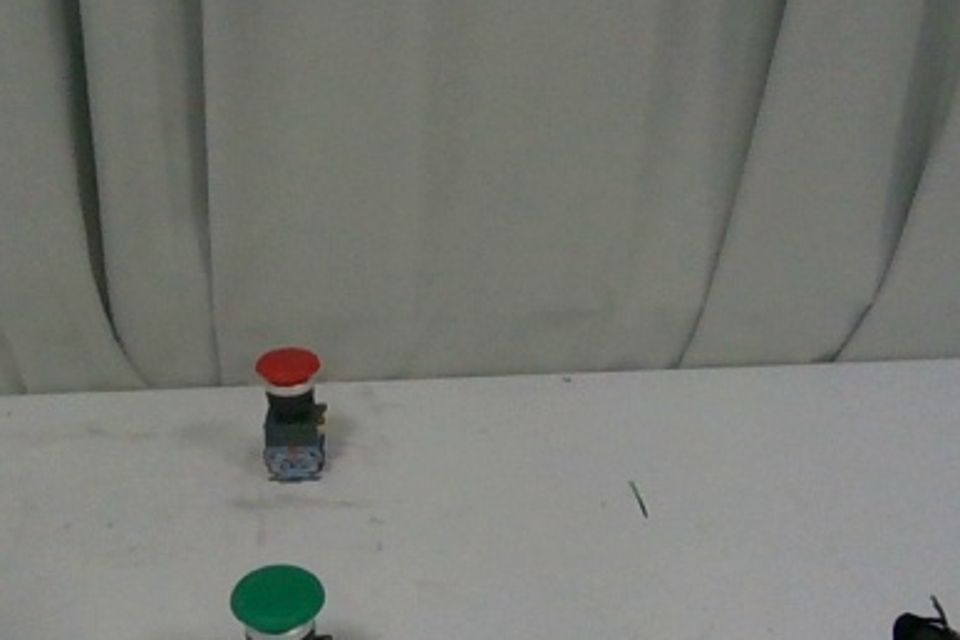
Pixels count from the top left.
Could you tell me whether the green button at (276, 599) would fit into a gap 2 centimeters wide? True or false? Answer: false
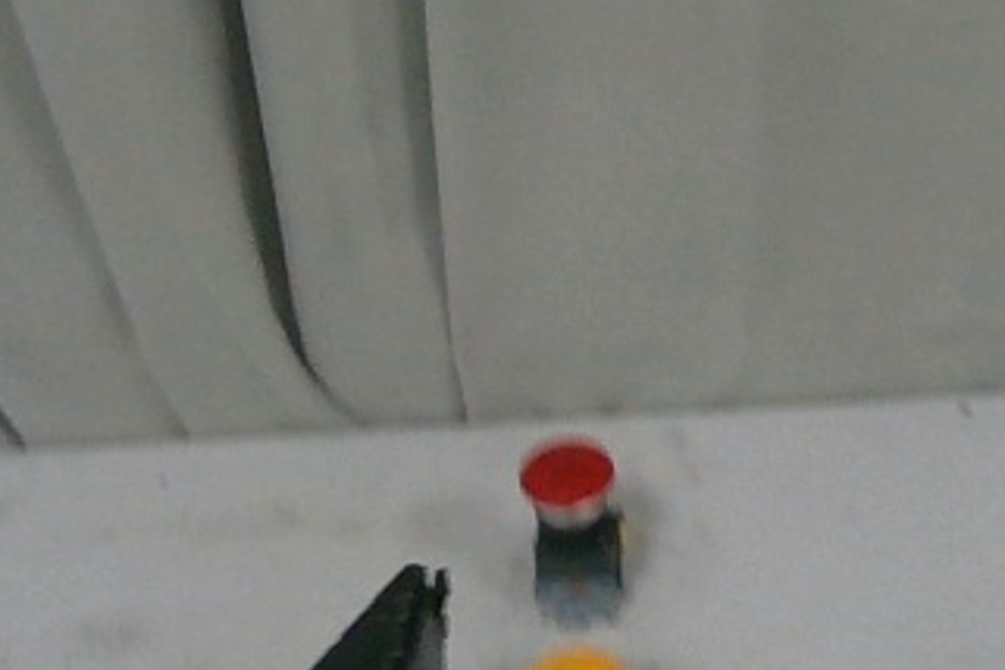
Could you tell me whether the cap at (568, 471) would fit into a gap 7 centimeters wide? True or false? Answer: true
